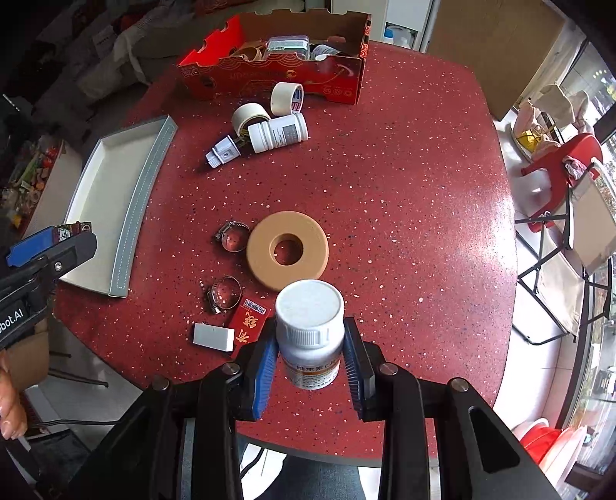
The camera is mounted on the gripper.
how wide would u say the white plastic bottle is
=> Looks like 3.0 centimeters.
